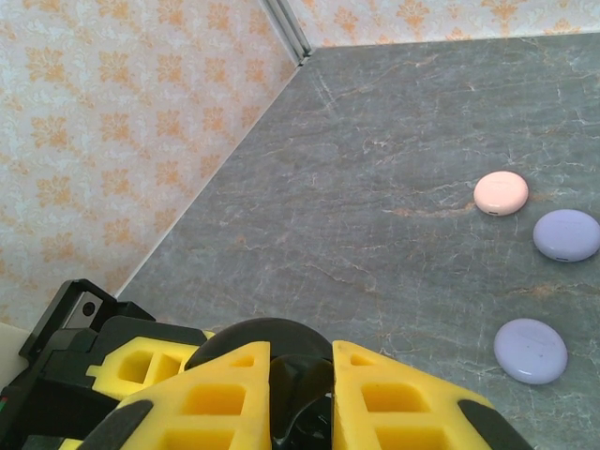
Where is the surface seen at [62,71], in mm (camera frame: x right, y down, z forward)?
(-365, -227, 548)

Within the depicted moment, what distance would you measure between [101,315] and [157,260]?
48.5 cm

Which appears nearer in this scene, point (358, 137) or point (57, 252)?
point (358, 137)

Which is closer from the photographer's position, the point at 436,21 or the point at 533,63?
the point at 533,63

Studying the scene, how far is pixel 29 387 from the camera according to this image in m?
0.12

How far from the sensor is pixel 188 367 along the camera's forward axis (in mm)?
101

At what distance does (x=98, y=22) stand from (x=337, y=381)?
0.68 m

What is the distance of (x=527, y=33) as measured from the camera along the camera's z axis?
0.51 metres

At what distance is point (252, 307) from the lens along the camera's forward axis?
461 mm

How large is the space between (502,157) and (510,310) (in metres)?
0.18

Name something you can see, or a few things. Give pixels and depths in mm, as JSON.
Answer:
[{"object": "pink round puck", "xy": [501, 191], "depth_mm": 366}]

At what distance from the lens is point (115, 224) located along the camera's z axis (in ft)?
2.18

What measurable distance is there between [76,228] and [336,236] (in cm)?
45.7

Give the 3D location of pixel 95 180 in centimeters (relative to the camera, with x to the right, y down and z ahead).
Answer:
(-35.5, -7.1, 62.0)

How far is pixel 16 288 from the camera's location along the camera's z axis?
0.58 metres

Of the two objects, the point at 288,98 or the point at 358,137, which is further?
the point at 288,98

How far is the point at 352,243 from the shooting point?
442 mm

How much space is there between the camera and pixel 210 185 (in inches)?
26.33
